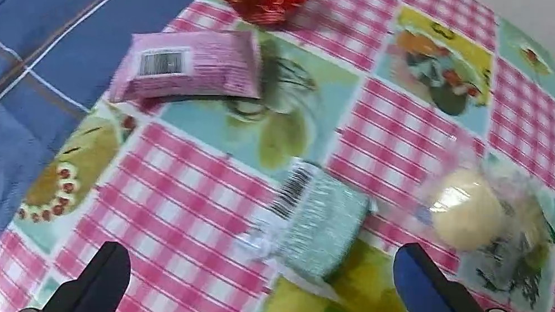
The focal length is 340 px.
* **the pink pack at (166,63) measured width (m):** 0.044
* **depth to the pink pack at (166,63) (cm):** 22.0
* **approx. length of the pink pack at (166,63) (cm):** 10.2
